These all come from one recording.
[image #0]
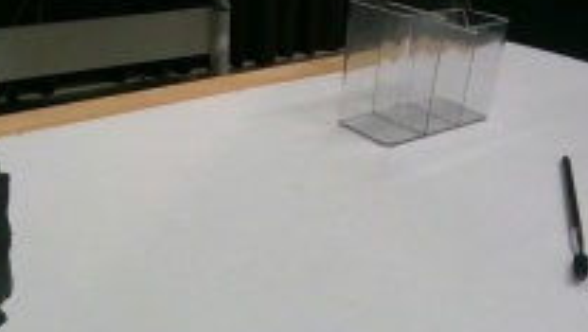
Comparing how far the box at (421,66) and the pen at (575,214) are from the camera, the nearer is the pen.
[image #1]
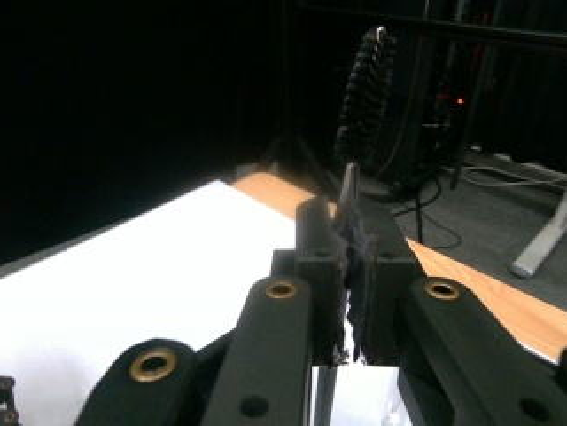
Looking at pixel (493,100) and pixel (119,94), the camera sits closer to pixel (119,94).
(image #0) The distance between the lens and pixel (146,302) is 29 centimeters.
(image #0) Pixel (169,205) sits 37 centimeters from the camera.
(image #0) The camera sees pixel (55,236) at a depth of 34 centimeters.
